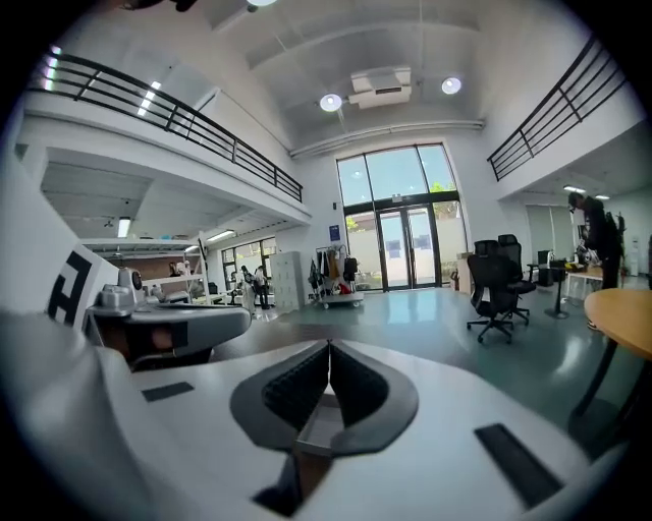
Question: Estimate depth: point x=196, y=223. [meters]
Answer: 3.07 m

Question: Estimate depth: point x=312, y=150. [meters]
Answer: 4.23 m

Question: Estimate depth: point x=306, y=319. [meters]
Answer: 3.23 m

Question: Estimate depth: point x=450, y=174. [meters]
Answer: 3.64 m

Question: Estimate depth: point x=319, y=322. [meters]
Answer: 3.00 m

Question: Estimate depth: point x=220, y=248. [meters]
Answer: 5.68 m

